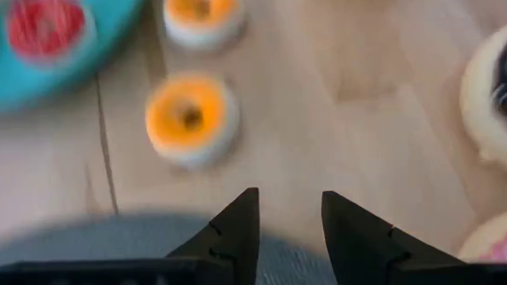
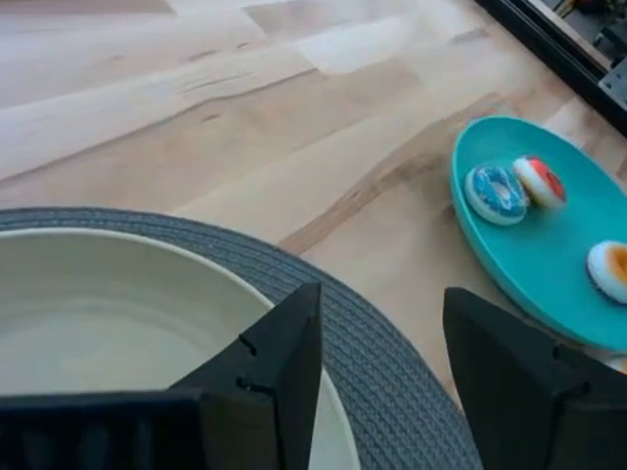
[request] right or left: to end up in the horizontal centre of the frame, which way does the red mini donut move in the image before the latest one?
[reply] right
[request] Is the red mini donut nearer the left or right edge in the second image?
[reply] right
